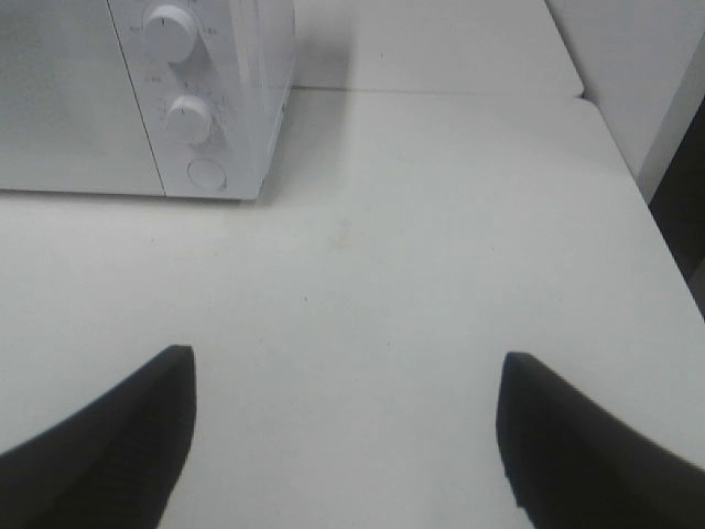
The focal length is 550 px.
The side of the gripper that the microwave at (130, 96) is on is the left.
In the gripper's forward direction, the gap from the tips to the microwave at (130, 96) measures 15.2 in.
